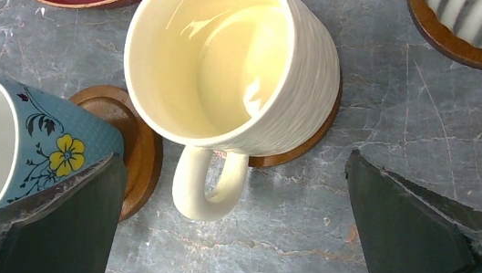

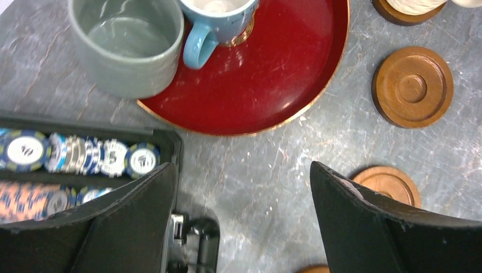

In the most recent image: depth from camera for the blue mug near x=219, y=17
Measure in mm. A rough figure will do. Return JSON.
{"estimate_mm": 210}
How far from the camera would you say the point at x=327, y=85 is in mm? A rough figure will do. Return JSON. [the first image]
{"estimate_mm": 214}
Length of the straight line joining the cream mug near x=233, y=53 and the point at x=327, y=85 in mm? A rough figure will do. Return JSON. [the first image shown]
{"estimate_mm": 75}
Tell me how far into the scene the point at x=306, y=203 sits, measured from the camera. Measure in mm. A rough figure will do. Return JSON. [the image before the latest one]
{"estimate_mm": 255}
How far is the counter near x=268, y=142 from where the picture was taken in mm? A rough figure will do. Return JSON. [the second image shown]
{"estimate_mm": 320}
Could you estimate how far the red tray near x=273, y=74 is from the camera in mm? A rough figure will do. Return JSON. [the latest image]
{"estimate_mm": 318}
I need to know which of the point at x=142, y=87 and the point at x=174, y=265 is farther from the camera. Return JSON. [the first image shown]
{"estimate": "point at x=174, y=265"}
